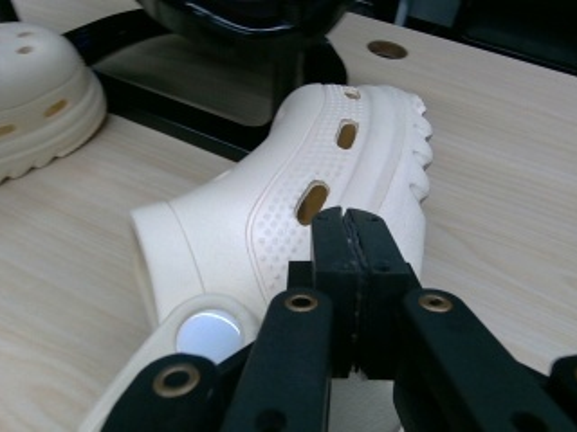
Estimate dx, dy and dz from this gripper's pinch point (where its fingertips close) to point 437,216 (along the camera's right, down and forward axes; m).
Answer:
(0.091, -0.006, 0.161)

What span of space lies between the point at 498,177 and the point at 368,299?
0.283 metres

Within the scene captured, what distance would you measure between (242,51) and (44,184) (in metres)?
0.159

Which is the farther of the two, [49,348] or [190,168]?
[190,168]

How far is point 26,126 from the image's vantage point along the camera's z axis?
0.255 metres

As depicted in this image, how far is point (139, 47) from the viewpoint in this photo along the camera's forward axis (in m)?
0.403

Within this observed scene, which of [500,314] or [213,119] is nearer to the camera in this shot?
[500,314]

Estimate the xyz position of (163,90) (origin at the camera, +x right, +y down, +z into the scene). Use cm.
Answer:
(-11.0, -11.1, 35.2)

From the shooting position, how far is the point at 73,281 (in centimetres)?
21.7

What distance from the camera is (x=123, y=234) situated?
0.240 m

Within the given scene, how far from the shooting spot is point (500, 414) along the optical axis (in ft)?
0.153

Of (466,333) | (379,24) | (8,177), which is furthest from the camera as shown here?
(379,24)

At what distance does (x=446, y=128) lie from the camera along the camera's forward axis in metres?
0.352

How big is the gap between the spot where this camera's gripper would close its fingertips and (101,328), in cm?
14.7

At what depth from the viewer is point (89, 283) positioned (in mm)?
217

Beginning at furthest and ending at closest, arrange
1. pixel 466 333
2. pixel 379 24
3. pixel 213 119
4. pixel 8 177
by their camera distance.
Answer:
pixel 379 24 → pixel 213 119 → pixel 8 177 → pixel 466 333

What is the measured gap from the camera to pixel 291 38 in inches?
8.46

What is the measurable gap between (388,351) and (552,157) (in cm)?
34.6

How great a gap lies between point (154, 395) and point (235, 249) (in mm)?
70

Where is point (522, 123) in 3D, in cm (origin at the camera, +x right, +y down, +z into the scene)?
(23.0, -9.1, 37.1)

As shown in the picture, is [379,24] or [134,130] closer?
[134,130]

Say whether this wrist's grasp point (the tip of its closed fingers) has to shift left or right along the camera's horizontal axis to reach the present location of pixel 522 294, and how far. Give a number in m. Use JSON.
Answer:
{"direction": "right", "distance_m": 0.129}

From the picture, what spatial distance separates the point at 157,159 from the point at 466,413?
0.276 metres

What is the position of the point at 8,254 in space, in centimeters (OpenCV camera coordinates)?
(-15.6, 2.2, 22.5)

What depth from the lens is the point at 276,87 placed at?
243 millimetres

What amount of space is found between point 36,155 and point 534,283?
33.4 centimetres

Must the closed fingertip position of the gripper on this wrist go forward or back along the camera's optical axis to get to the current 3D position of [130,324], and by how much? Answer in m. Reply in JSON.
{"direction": "forward", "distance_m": 0.090}
